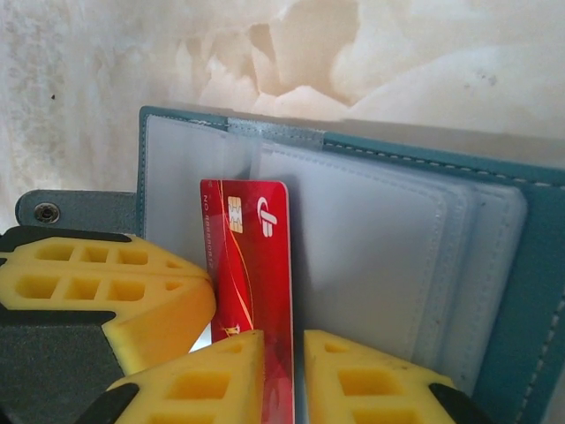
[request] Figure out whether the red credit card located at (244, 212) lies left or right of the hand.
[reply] That's left.
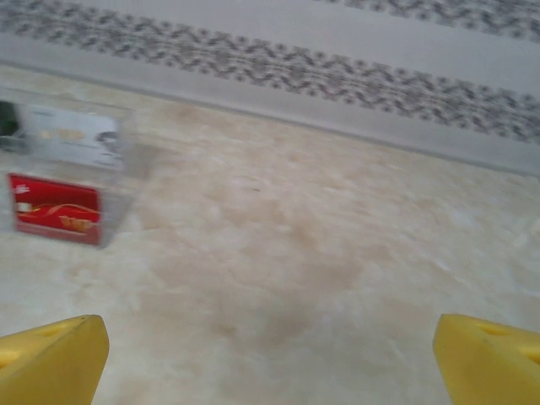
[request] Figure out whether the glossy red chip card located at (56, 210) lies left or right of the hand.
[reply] That's left.
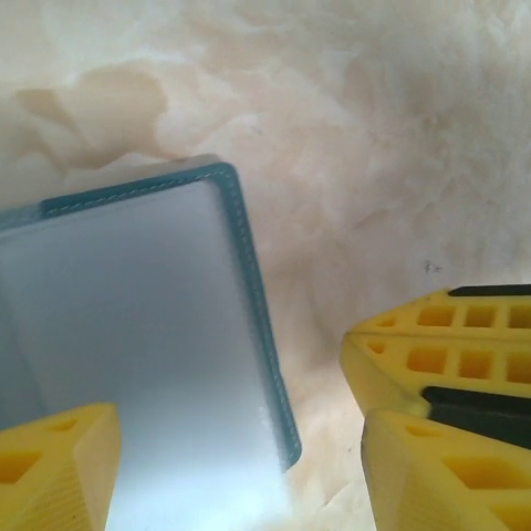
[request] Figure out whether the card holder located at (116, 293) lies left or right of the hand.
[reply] That's left.
